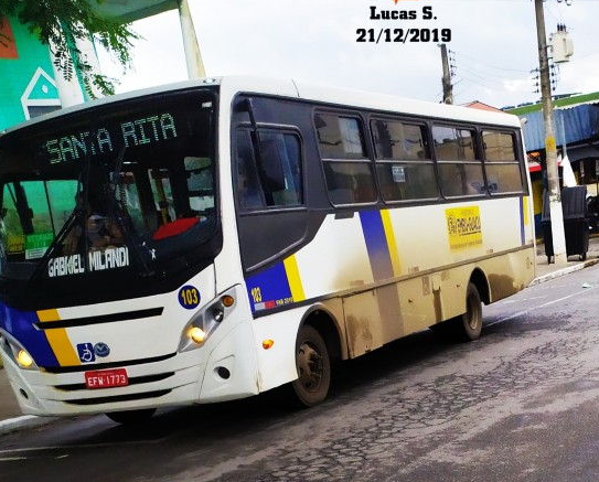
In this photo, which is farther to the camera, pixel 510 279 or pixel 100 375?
pixel 510 279

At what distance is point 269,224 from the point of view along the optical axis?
774 centimetres

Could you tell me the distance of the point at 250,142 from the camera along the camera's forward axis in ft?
25.3

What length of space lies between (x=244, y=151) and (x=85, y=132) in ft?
4.46

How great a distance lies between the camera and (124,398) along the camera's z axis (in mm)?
7329

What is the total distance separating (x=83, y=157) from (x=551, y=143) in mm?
20238

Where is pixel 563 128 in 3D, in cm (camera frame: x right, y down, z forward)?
(1222, -521, 4243)

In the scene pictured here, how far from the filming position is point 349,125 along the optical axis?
954cm

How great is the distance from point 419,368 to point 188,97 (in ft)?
14.5

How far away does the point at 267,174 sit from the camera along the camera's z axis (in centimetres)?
777

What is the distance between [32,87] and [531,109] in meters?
51.7

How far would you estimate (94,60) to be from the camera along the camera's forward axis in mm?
18935

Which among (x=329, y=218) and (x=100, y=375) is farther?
(x=329, y=218)

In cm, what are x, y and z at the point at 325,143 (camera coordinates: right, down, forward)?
(26, -96, 899)

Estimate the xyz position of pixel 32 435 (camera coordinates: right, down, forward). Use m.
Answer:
(-2.80, 2.03, 9.49)

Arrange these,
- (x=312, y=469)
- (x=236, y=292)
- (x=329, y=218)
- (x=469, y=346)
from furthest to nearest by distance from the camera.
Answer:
(x=469, y=346) → (x=329, y=218) → (x=236, y=292) → (x=312, y=469)

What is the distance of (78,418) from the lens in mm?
10162

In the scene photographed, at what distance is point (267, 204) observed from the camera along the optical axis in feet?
25.5

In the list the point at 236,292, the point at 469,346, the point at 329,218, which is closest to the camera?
the point at 236,292

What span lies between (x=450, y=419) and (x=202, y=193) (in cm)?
267

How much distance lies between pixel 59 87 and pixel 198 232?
34.5 feet

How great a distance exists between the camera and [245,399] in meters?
9.29

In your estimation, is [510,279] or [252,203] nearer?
[252,203]
